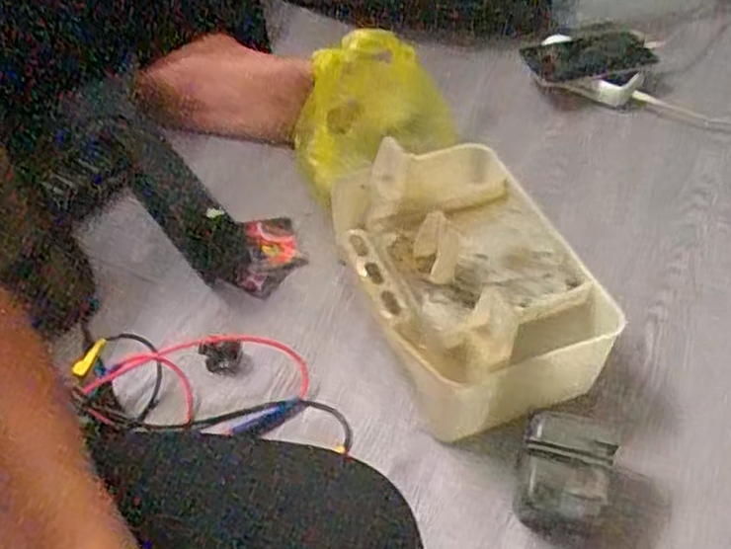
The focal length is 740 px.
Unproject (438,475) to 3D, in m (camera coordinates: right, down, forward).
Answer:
(0.055, 0.152, 0.564)

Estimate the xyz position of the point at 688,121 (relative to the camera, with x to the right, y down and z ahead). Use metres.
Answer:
(0.383, -0.181, 0.884)

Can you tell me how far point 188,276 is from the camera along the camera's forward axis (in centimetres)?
71.1

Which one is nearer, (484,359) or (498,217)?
(484,359)

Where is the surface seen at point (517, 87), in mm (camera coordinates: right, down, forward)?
(196, -242, 963)

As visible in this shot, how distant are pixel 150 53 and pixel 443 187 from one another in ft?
1.174

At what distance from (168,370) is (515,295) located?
0.286 metres

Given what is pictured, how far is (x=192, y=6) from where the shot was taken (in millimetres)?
752

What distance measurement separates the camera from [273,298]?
0.688 meters

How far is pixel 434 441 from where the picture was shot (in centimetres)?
58.2

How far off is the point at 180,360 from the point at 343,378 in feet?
0.444

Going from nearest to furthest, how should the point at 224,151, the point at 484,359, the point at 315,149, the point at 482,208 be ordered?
the point at 484,359 < the point at 482,208 < the point at 315,149 < the point at 224,151

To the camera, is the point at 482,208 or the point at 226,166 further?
the point at 226,166

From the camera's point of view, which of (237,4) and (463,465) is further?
(237,4)

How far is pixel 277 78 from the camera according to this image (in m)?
0.745

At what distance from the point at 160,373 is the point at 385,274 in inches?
7.82

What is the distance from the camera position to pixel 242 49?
750 millimetres

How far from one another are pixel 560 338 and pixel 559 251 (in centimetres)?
10.0

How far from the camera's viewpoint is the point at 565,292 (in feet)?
1.959

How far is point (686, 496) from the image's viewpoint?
1.851ft

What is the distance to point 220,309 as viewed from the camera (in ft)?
2.259

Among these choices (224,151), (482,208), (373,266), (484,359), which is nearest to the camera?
(484,359)

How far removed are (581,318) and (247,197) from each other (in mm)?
459
